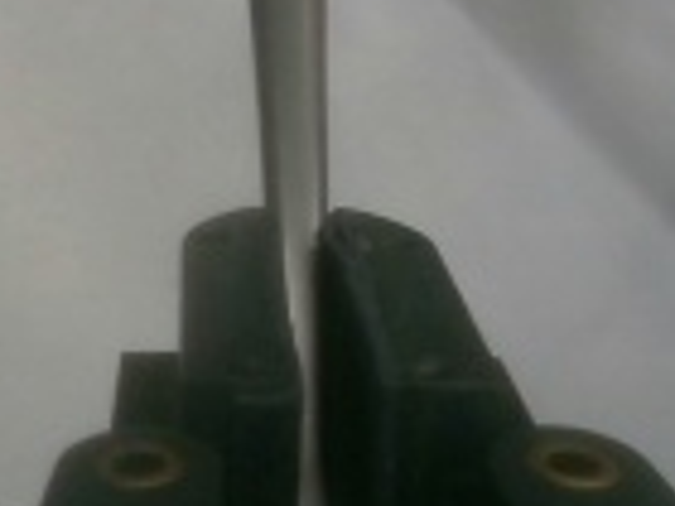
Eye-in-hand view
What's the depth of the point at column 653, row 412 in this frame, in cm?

20.8

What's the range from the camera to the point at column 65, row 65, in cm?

21.5

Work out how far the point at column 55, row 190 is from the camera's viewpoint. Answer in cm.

20.9

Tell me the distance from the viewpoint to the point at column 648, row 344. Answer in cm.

21.0

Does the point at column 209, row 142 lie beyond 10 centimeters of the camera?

Yes

